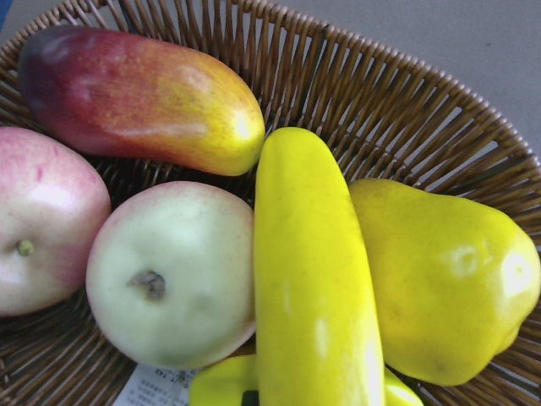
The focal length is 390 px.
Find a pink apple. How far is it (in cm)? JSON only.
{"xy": [55, 202], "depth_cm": 16.0}
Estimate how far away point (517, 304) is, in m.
0.138
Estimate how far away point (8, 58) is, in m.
0.200
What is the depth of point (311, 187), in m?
0.142
